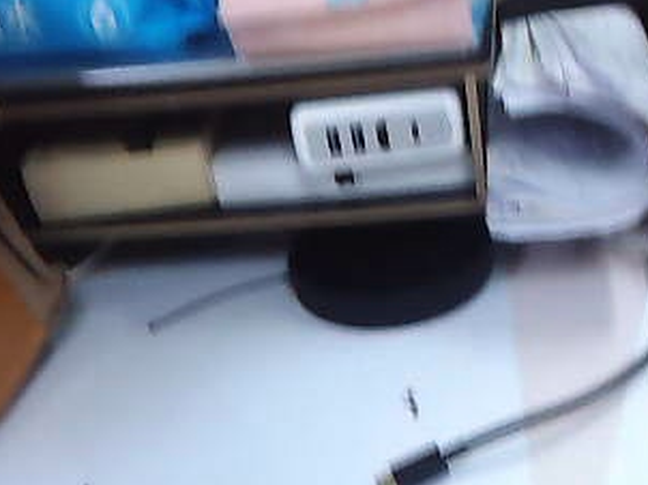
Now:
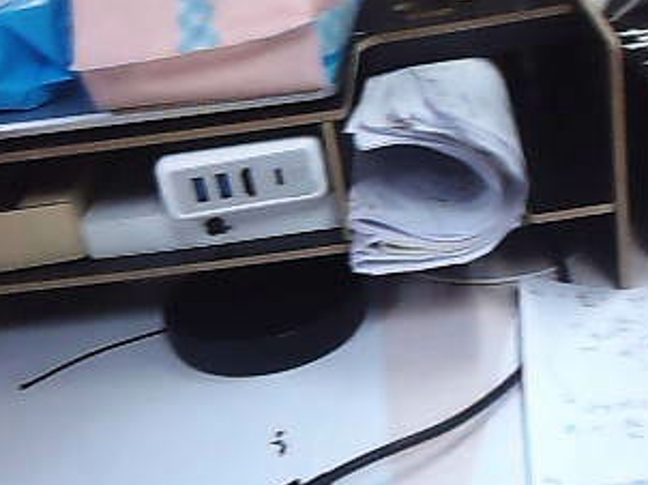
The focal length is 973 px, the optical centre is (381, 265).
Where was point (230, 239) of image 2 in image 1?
[363, 192]
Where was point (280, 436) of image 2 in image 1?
[411, 396]
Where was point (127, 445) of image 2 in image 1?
[259, 395]
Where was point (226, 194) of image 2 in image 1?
[360, 146]
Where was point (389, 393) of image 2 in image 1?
[521, 357]
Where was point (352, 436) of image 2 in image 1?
[486, 401]
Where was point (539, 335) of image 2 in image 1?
out of view
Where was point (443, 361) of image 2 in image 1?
[576, 327]
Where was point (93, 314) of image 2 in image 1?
[215, 256]
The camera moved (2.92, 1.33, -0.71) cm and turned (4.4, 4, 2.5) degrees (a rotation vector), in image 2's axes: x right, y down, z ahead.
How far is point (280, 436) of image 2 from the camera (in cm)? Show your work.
Same point in image 1: (411, 396)
Lens distortion: small
Without the rotation = (411, 396) rotated by (-4.4, -4, -2.5) degrees = (350, 473)
Disparity in x = 350 - 280 = 70 px
Pixels from centre = 350 - 381 = -31 px
Depth = (focal length × move right - pixels from centre × move ahead) / disparity = (973 × 2.92 - (-31) × (-0.71)) / 70 = (2841.16 - 22.01) / 70 = 2819.15 / 70 = 40.3 cm
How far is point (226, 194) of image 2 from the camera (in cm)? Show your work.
Same point in image 1: (360, 146)
Lens distortion: small
Without the rotation = (360, 146) rotated by (-4.4, -4, -2.5) degrees = (289, 223)
Disparity in x = 289 - 226 = 63 px
Pixels from centre = 289 - 381 = -92 px
Depth = (focal length × move right - pixels from centre × move ahead) / disparity = (973 × 2.92 - (-92) × (-0.71)) / 63 = (2841.16 - 65.32) / 63 = 2775.84 / 63 = 44.1 cm
